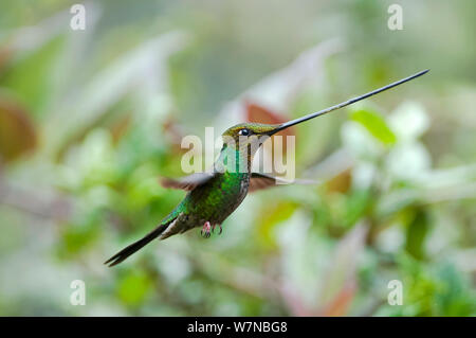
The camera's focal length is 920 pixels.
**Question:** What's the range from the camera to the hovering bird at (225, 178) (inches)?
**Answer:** Around 21.2 in.

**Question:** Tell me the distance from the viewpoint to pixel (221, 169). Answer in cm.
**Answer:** It's about 53.9 cm away.

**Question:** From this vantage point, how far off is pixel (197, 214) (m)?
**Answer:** Its depth is about 0.550 m.

